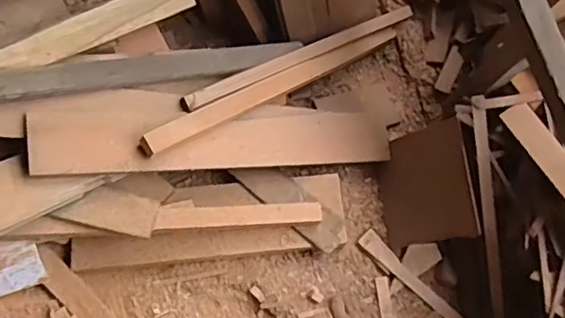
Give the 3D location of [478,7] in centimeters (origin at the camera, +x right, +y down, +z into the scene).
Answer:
(45.5, -35.3, 133.0)

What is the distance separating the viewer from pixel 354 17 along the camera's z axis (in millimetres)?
1362

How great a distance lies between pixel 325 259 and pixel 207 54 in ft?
1.69

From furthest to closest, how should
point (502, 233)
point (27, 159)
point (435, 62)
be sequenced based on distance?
point (435, 62)
point (502, 233)
point (27, 159)

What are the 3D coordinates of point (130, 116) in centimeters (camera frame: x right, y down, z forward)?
(-29.8, -8.4, 114.5)

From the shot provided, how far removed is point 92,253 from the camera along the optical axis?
122.1 centimetres

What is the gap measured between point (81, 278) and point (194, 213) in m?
0.28

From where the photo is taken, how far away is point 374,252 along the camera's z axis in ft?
4.26

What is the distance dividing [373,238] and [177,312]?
454 mm

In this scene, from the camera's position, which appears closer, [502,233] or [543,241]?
[543,241]

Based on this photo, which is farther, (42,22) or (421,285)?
(421,285)

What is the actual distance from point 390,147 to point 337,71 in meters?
0.23

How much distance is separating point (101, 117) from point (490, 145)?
0.77 meters

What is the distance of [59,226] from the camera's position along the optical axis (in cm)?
110.4

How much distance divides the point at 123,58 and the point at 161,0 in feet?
0.46

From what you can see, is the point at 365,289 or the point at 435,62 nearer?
the point at 365,289

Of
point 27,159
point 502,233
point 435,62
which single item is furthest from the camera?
point 435,62

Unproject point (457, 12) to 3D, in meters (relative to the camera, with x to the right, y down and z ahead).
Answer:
(0.420, -0.351, 1.376)

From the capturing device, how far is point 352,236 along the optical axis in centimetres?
129.9

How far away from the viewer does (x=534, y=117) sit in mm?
1071

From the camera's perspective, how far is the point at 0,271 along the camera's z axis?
3.728 feet

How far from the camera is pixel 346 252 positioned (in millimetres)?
1285

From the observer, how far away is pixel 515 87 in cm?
111.5
